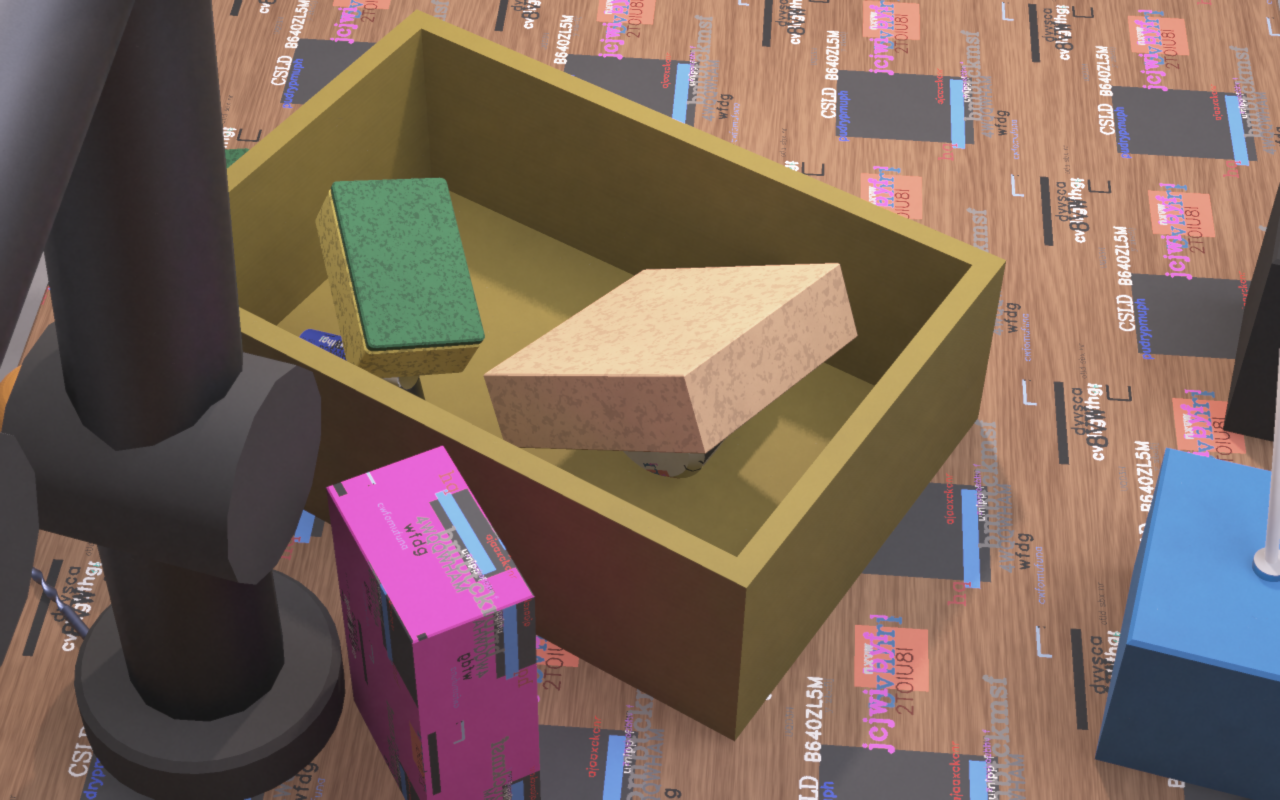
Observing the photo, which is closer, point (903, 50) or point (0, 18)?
point (0, 18)

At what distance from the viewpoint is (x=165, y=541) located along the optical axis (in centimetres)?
96.2

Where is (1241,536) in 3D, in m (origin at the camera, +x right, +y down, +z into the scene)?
(0.286, 0.065, 1.092)

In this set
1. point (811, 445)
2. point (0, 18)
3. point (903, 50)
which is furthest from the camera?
point (903, 50)

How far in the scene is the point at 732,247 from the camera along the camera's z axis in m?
1.280

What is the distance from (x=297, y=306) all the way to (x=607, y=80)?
277mm

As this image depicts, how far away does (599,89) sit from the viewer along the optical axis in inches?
50.31

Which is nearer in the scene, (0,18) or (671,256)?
(0,18)

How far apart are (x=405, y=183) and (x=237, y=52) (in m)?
0.323

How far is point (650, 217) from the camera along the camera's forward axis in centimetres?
130.4

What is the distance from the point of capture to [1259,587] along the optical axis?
3.513 ft

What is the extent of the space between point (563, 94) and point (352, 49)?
262 millimetres

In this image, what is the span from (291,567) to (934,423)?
1.128ft

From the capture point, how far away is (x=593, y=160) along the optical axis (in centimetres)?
130.1

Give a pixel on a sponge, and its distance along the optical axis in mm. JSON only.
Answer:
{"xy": [399, 277], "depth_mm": 1189}

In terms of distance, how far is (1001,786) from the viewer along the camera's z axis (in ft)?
3.633

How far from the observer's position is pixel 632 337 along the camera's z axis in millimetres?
1137

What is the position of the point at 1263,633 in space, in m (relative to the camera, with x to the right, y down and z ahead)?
(0.286, 0.107, 1.052)
